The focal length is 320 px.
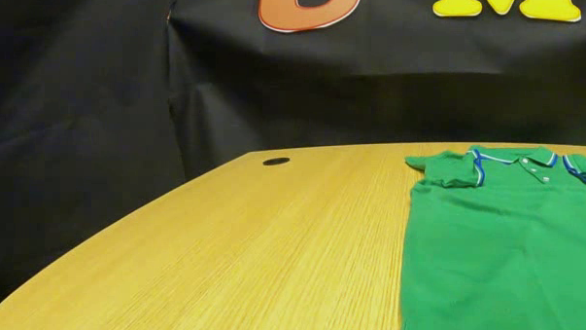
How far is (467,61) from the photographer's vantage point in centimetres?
60.2

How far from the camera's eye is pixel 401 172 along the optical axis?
17.77 inches

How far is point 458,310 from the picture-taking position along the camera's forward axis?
15.1cm

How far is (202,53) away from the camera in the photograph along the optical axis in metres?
0.851

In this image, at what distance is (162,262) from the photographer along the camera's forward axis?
0.316 meters

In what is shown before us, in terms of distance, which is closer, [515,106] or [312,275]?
[312,275]

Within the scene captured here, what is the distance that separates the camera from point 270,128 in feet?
2.820

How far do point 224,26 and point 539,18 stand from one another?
80.0 cm

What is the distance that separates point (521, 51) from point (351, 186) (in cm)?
54.9

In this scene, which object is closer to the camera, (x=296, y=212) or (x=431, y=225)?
(x=431, y=225)

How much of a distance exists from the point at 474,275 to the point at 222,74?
2.825 ft

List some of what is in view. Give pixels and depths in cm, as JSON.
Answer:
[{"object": "green polo shirt", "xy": [573, 292], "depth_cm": 12.4}, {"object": "wooden table", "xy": [215, 284], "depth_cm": 25.1}]

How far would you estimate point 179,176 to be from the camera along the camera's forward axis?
88.6 cm

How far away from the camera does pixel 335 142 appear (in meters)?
0.795

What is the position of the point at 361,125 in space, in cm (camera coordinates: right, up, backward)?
(16.4, 11.3, -75.3)

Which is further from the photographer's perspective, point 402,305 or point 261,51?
point 261,51

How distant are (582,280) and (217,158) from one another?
0.901 meters

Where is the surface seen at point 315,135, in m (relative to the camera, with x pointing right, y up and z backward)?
(0.055, 0.085, -0.813)
